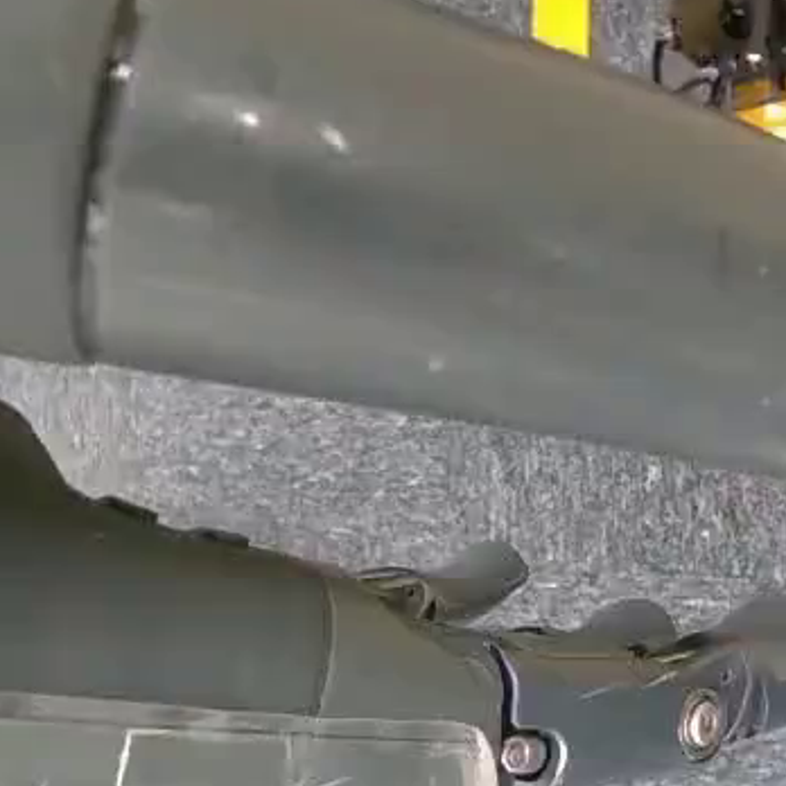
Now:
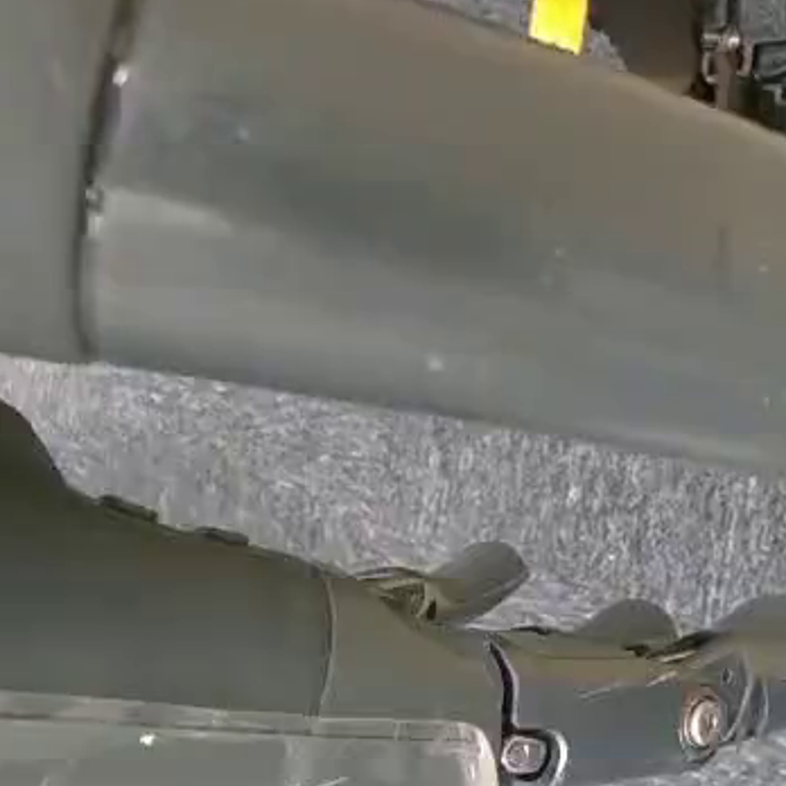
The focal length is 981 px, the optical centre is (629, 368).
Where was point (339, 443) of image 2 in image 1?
[393, 475]
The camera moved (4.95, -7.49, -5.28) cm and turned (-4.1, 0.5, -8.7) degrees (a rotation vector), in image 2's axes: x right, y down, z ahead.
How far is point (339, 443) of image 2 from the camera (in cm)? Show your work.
Same point in image 1: (393, 475)
Lens distortion: small
With the camera's turn undone = (393, 475) rotated by (4.1, -0.5, 8.7) degrees = (377, 367)
Parallax in y = 367 - 443 = -76 px
Pixels from centre = 367 - 368 = -1 px
Depth = (focal length · move down - pixels from centre · move ahead) / parallax = (981 · (-7.49) - (-1) · (-5.28)) / (-76) = (-7347.69 - 5.28) / (-76) = -7352.97 / (-76) = 96.7 cm
